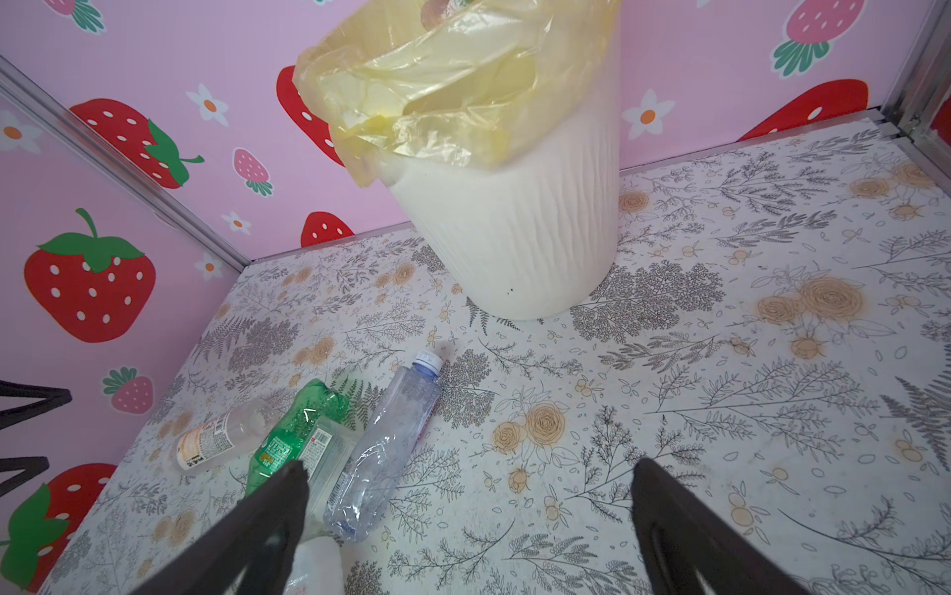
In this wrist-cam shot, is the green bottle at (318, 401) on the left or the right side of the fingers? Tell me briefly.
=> The green bottle at (318, 401) lies to the gripper's left.
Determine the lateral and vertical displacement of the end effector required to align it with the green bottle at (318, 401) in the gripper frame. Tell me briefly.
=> Move 179 millimeters to the left and 207 millimeters down.
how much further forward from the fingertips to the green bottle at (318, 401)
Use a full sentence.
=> Counting only the direction the gripper points, the green bottle at (318, 401) is ahead of the jaw tips by 244 millimeters.
